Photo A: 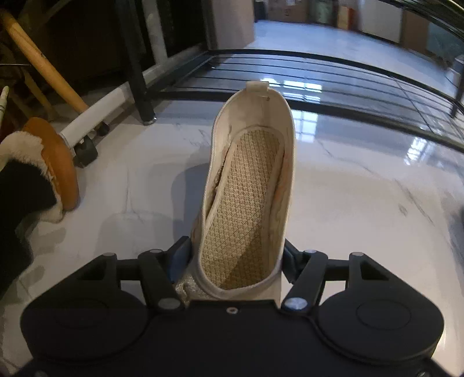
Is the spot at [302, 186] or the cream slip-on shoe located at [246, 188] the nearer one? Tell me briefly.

Looks like the cream slip-on shoe located at [246, 188].

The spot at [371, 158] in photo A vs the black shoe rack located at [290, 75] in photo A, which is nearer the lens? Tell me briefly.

The spot at [371, 158] in photo A is closer to the camera.

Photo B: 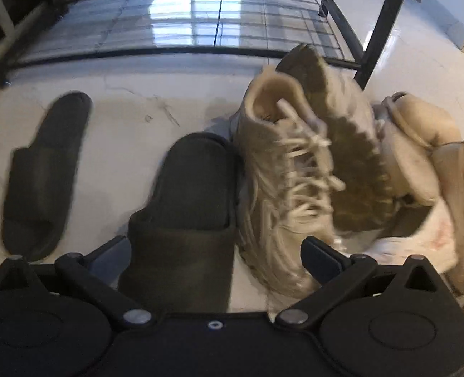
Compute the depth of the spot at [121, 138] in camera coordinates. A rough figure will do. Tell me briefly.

Estimated at 37 centimetres.

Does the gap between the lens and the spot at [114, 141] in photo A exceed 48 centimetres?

nope

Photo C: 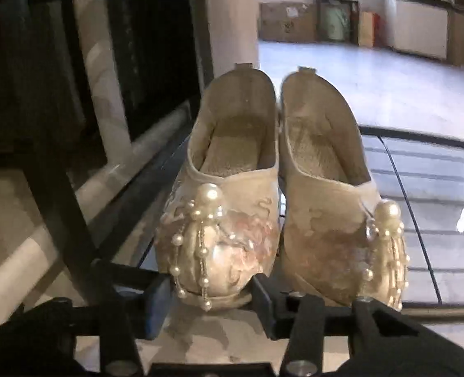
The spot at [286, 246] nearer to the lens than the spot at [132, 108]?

yep

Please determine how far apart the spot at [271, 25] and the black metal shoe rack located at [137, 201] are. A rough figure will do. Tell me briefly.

Looks like 248 centimetres.

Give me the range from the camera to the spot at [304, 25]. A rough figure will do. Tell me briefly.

Somewhere near 223 centimetres.

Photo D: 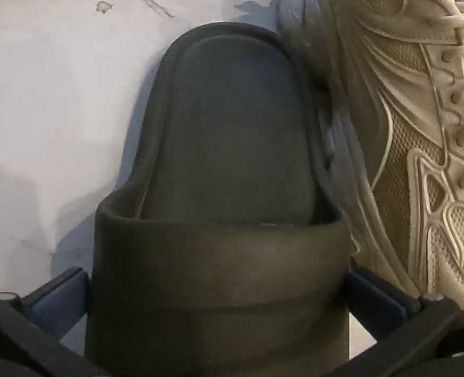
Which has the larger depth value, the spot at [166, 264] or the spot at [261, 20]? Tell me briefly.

That's the spot at [261, 20].

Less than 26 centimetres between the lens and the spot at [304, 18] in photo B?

nope

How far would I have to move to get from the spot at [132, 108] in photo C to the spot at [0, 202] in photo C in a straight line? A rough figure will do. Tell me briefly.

About 29 centimetres apart.

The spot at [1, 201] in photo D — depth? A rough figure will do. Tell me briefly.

The camera is 21 centimetres from the spot at [1, 201] in photo D.

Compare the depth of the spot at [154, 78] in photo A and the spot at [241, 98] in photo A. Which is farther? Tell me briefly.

The spot at [154, 78] in photo A sits farther back.

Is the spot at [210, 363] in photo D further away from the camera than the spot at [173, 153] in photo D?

nope

